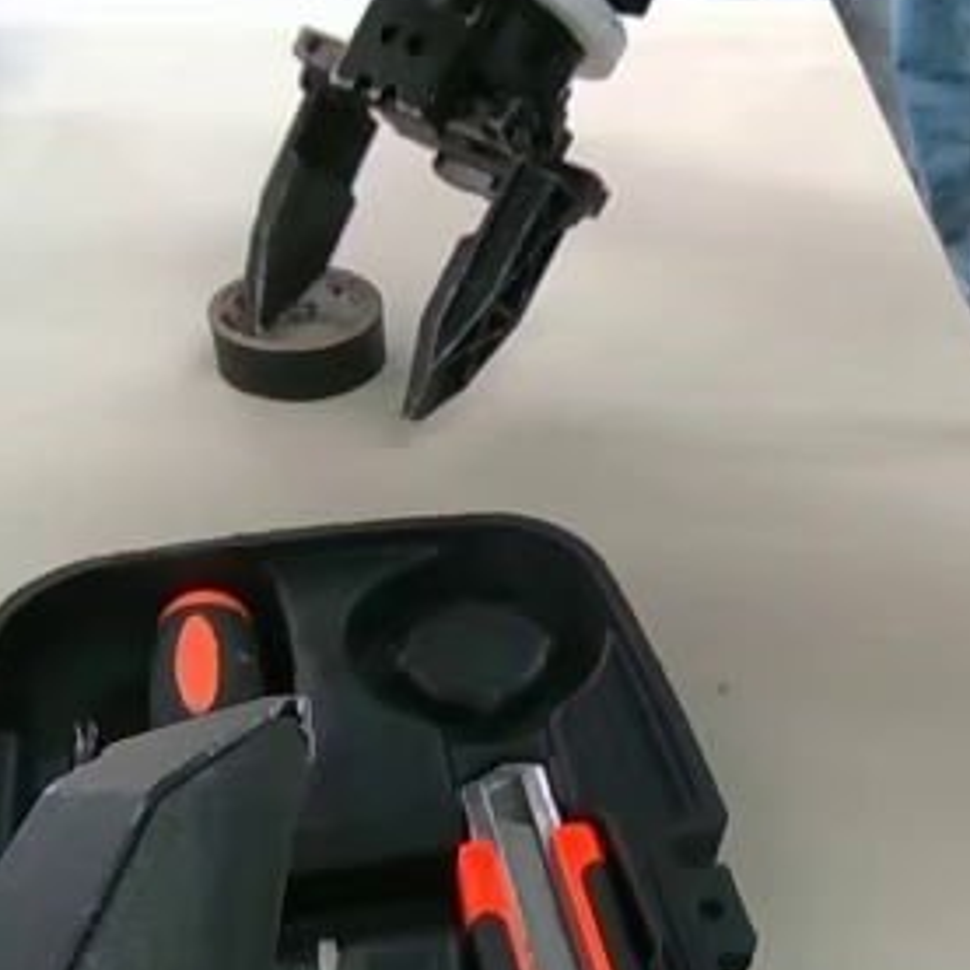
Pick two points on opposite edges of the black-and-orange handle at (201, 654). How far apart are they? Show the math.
Real span: about 2.2 cm
Endpoints: (153, 661), (257, 646)
Span in pixels = sqrt((257 - 153)^2 + (661 - 646)^2) = 105 px
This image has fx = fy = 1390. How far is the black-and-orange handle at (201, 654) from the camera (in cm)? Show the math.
Depth = focal length * real span / span in pixels = 1390 * 2.2 / 105 = 29.1 cm
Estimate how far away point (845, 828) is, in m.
0.308
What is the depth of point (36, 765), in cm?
28.3
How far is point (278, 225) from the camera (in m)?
0.405
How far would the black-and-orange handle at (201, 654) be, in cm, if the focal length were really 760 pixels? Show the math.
Depth = focal length * real span / span in pixels = 760 * 2.2 / 105 = 15.9 cm
